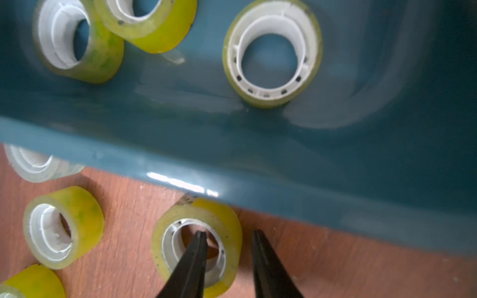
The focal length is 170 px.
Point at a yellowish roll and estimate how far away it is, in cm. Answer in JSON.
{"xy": [156, 31], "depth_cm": 7.9}
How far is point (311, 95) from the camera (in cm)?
8.1
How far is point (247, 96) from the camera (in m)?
0.074
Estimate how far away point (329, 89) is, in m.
0.080
